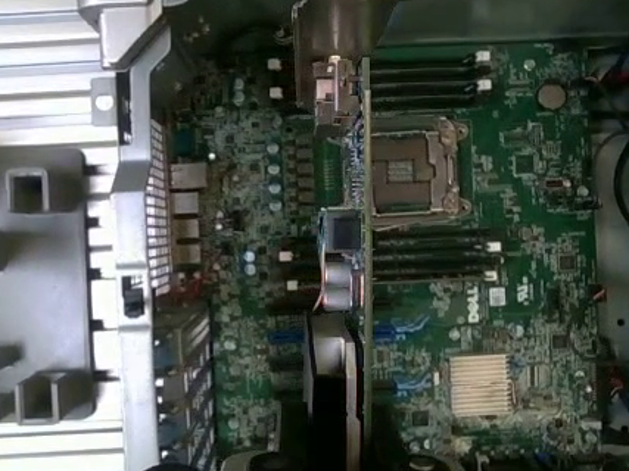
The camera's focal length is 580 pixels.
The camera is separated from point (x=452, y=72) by 17 inches.
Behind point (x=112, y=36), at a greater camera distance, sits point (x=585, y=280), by 6 inches.
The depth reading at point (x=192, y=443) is 13 inches.
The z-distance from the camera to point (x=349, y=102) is 7 inches.
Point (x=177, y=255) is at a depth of 16 inches.
